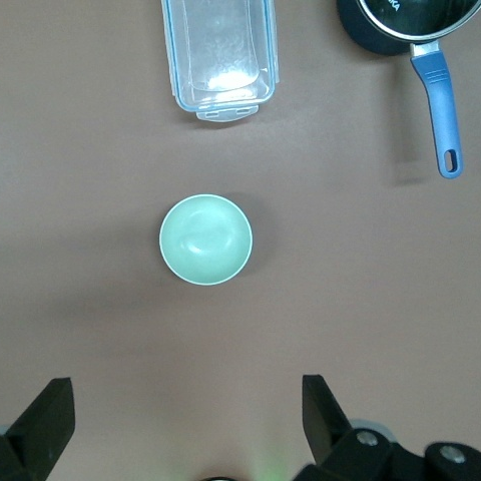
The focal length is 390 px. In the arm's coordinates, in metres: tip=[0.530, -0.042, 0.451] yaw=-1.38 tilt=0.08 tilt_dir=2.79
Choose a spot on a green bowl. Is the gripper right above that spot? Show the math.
Green bowl: pixel (205, 230)
Going straight down, the gripper lands at: (215, 228)
Offset right in the image ≈ -0.015 m
Offset up in the image ≈ -0.003 m
Image right, in the arm's axes = (cos(yaw), sin(yaw)) = (cos(-1.38), sin(-1.38)) = (0.190, -0.982)
Image up, in the arm's axes = (-sin(yaw), cos(yaw)) = (0.982, 0.190)
Move = offset right × image right + offset up × image up = -0.015 × (0.190, -0.982) + (-0.003) × (0.982, 0.190) = (-0.006, 0.014) m
New position = tip + move = (0.530, -0.042) + (-0.006, 0.014) = (0.524, -0.028) m
Distance to move = √((-0.006)² + 0.014²) = 0.015 m
Lined up (within 0.02 m)? 0.015 < 0.02, so yes
